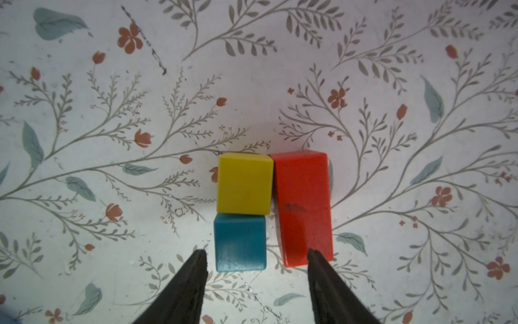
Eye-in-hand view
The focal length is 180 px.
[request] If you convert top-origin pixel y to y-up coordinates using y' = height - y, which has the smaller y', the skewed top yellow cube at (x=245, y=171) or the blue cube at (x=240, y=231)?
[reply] The blue cube.
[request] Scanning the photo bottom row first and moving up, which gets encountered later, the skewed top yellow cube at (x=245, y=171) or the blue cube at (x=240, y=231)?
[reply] The skewed top yellow cube.
